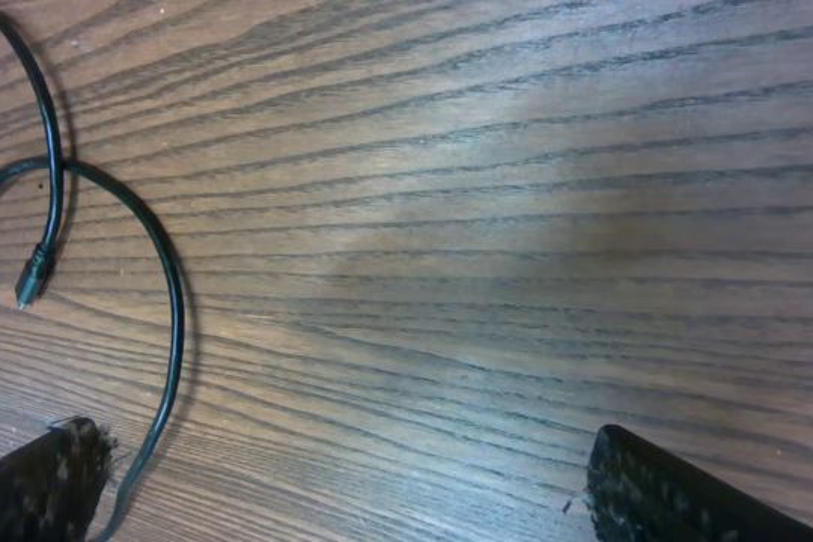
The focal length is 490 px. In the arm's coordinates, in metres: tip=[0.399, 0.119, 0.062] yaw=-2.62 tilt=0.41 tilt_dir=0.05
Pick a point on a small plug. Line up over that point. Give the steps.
Small plug: at (36, 271)
Where the gripper would land: (433, 329)
Gap right in the picture ≈ -0.179 m
Gap up in the picture ≈ 0.002 m
Picture right, in the arm's axes = (cos(yaw), sin(yaw)) = (cos(-2.62), sin(-2.62)) = (-0.867, -0.498)
Picture up, in the arm's axes = (-sin(yaw), cos(yaw)) = (0.498, -0.867)
Move = gap right * picture right + gap up * picture up = -0.179 * (-0.867, -0.498) + 0.002 * (0.498, -0.867) = (0.156, 0.087) m
Target = tip + move = (0.399, 0.119) + (0.156, 0.087) = (0.555, 0.206) m
Distance to move = sqrt(0.156^2 + 0.087^2) = 0.179 m
Lined up to begin with (within 0.02 m)? 0.179 >= 0.02, so no
